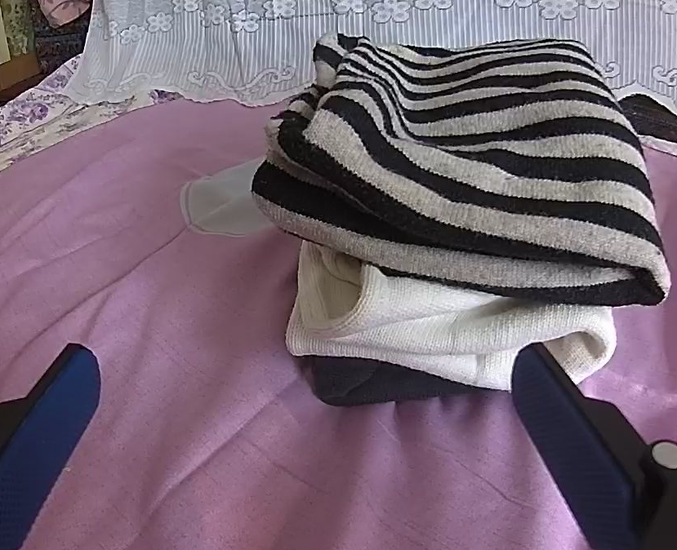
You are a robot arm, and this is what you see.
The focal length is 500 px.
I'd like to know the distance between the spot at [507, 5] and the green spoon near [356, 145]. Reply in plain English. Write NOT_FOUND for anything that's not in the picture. NOT_FOUND
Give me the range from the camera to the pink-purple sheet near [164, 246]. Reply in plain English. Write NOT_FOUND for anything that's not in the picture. The depth is 409 millimeters.
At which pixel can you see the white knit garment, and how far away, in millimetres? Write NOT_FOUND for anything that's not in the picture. [442, 335], 238 millimeters
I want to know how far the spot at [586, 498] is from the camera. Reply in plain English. About 79 millimeters.
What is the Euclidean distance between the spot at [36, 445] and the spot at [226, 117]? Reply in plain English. Close to 611 millimeters.
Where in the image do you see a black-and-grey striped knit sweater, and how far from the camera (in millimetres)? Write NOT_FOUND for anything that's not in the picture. [466, 172], 223 millimeters
